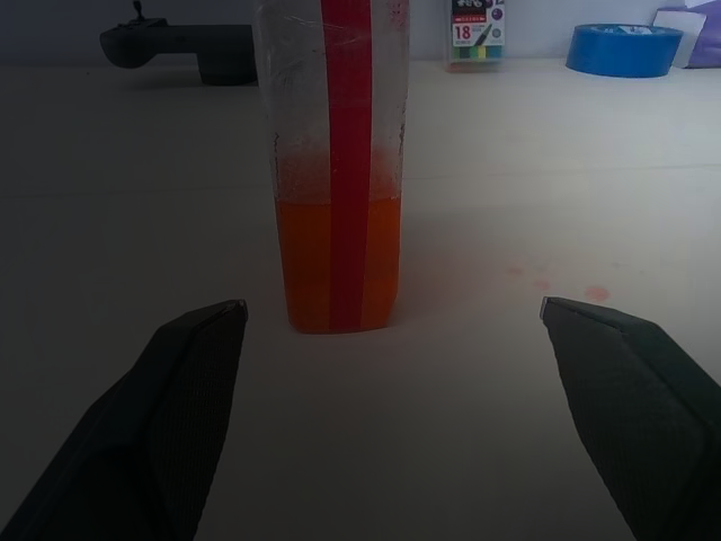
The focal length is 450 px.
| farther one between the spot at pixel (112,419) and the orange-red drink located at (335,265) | orange-red drink located at (335,265) |
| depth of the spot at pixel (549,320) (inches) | 4.0 |
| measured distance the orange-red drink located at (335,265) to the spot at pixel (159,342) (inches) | 3.3 |
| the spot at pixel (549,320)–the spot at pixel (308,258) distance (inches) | 3.2 |
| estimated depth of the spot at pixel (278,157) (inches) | 5.4 |
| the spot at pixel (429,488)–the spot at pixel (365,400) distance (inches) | 1.3 |
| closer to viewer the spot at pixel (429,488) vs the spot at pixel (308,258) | spot at pixel (429,488) |
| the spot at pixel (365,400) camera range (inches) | 5.5 |
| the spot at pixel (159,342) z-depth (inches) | 2.9 |
